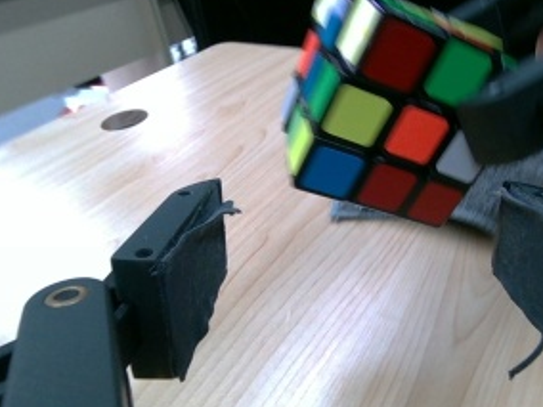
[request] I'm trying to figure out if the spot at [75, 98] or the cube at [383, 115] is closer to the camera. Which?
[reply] the cube at [383, 115]
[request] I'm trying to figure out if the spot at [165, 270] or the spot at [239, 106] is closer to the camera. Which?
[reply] the spot at [165, 270]
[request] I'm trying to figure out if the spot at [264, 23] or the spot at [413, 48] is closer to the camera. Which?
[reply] the spot at [413, 48]
